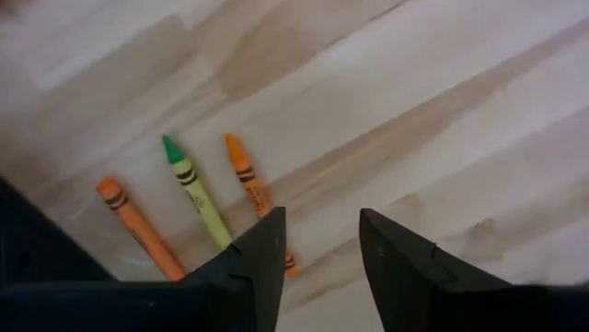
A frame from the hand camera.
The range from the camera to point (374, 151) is 15 cm.
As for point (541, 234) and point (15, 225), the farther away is point (541, 234).
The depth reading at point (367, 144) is 15 cm.
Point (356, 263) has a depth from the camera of 19 cm.
